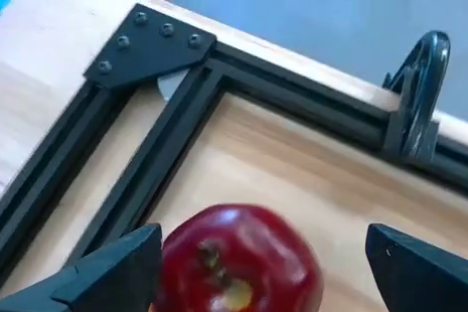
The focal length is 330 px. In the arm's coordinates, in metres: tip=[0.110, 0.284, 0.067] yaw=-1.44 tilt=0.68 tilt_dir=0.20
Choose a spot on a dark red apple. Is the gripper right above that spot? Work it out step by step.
Dark red apple: pixel (237, 282)
Going straight down, the gripper lands at: (268, 241)
Offset right in the picture ≈ -0.010 m
Offset up in the picture ≈ -0.013 m
Picture right, in the arm's axes = (cos(yaw), sin(yaw)) = (cos(-1.44), sin(-1.44)) = (0.130, -0.991)
Picture up, in the arm's axes = (-sin(yaw), cos(yaw)) = (0.991, 0.130)
Move = offset right × picture right + offset up × picture up = -0.010 × (0.130, -0.991) + (-0.013) × (0.991, 0.130) = (-0.014, 0.008) m
Target = tip + move = (0.110, 0.284) + (-0.014, 0.008) = (0.096, 0.292) m
Length of the move = √((-0.014)² + 0.008²) = 0.016 m
Lined up (within 0.02 m)? 0.016 < 0.02, so yes
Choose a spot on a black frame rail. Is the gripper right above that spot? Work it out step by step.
Black frame rail: pixel (168, 128)
Going straight down, the gripper lands at: (268, 241)
Offset right in the picture ≈ -0.054 m
Offset up in the picture ≈ 0.075 m
Picture right, in the arm's axes = (cos(yaw), sin(yaw)) = (cos(-1.44), sin(-1.44)) = (0.130, -0.991)
Picture up, in the arm's axes = (-sin(yaw), cos(yaw)) = (0.991, 0.130)
Move = offset right × picture right + offset up × picture up = -0.054 × (0.130, -0.991) + 0.075 × (0.991, 0.130) = (0.067, 0.063) m
Target = tip + move = (0.110, 0.284) + (0.067, 0.063) = (0.177, 0.347) m
Length of the move = √(0.067² + 0.063²) = 0.092 m
Lined up (within 0.02 m)? 0.092 ≥ 0.02, so no
